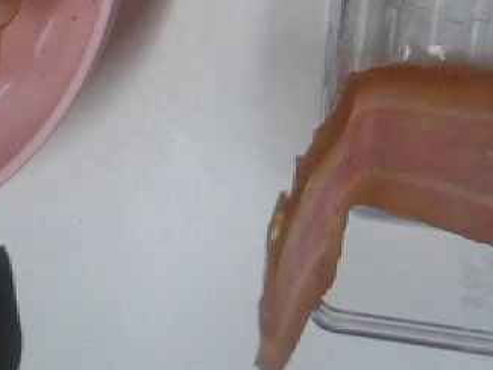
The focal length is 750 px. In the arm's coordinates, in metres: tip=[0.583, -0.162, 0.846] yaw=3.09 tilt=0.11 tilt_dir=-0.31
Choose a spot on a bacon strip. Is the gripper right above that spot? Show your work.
Bacon strip: pixel (428, 158)
Spot straight below the gripper: (283, 237)
Gap right in the picture ≈ 0.035 m
Gap up in the picture ≈ -0.018 m, after correcting for the viewing angle (in raw pixels, the point is above the landing spot)
Picture right, in the arm's axes = (cos(yaw), sin(yaw)) = (cos(3.09), sin(3.09)) = (-0.999, 0.052)
Picture up, in the arm's axes = (-sin(yaw), cos(yaw)) = (-0.052, -0.999)
Move = gap right × picture right + gap up × picture up = 0.035 × (-0.999, 0.052) + (-0.018) × (-0.052, -0.999) = (-0.034, 0.020) m
New position = tip + move = (0.583, -0.162) + (-0.034, 0.020) = (0.549, -0.142) m
Length of the move = √((-0.034)² + 0.020²) = 0.039 m
Lined up (within 0.02 m)? 0.039 ≥ 0.02, so no
